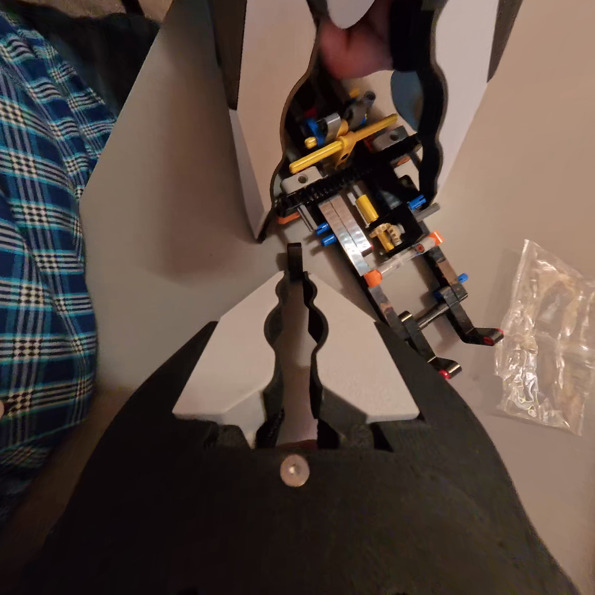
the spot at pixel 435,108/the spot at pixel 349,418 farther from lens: spot at pixel 435,108
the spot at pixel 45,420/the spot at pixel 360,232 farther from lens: spot at pixel 360,232
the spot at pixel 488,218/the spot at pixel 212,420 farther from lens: spot at pixel 488,218
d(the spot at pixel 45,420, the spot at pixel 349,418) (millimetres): 126
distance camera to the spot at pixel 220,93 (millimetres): 154
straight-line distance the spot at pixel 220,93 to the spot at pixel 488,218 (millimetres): 195
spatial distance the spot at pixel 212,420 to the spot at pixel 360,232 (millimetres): 126
